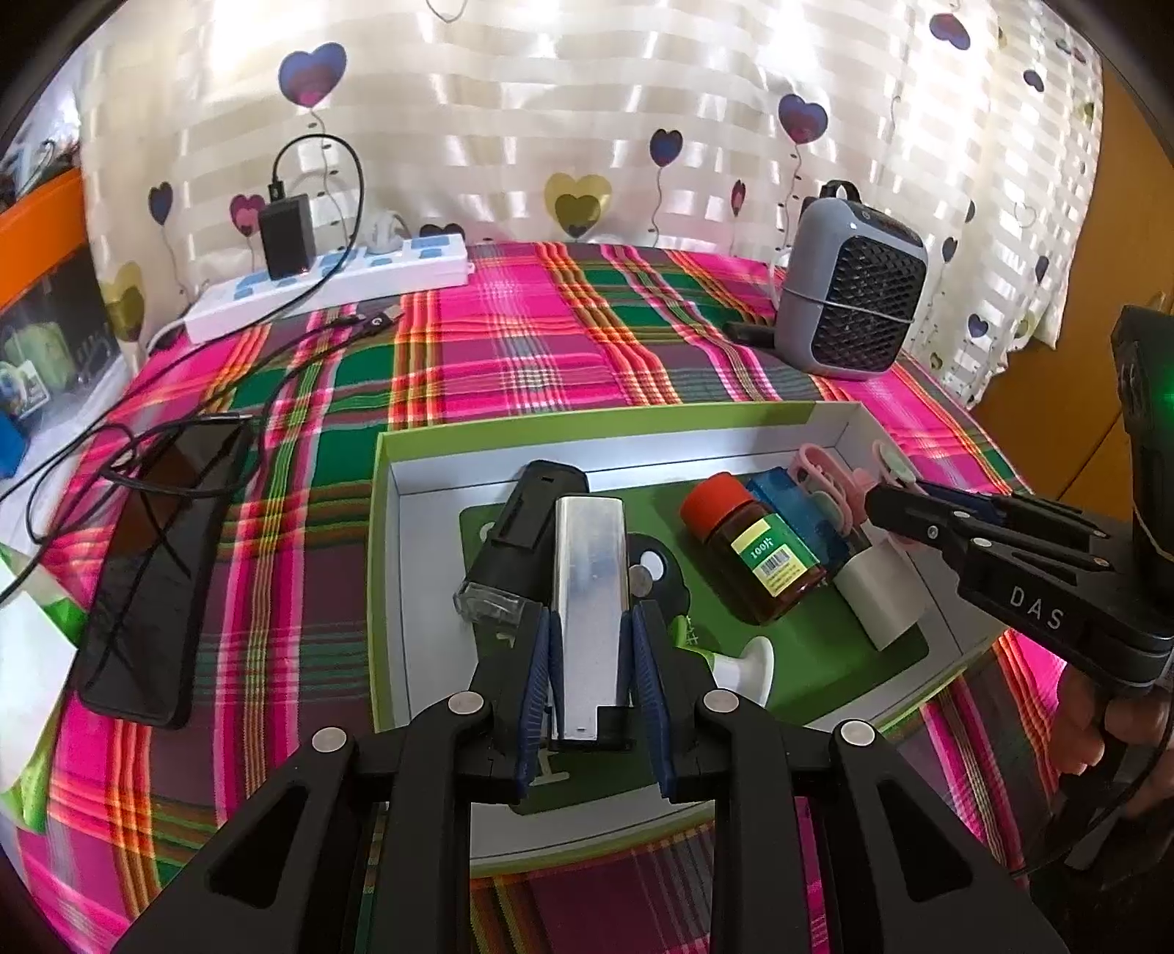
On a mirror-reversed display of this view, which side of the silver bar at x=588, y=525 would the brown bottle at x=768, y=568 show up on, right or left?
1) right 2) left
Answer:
2
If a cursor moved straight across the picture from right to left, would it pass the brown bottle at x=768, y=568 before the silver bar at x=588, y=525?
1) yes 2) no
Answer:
1
